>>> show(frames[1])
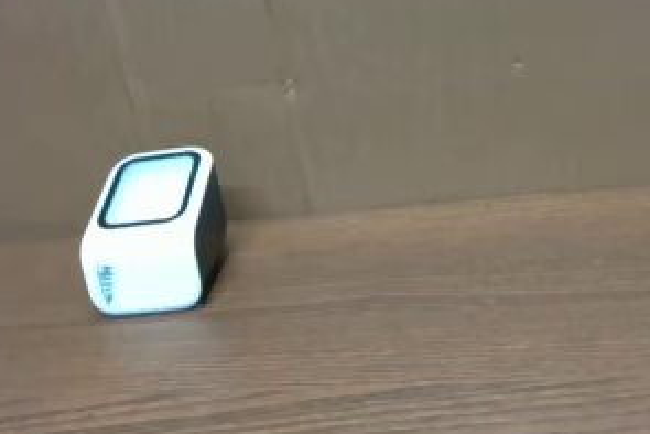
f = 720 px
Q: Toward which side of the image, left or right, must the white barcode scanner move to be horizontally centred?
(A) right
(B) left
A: (A) right
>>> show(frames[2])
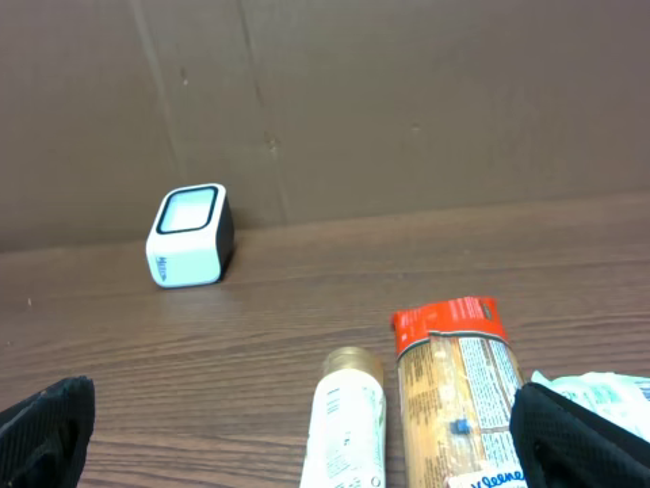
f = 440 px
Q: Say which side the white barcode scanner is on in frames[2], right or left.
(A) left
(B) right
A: (A) left
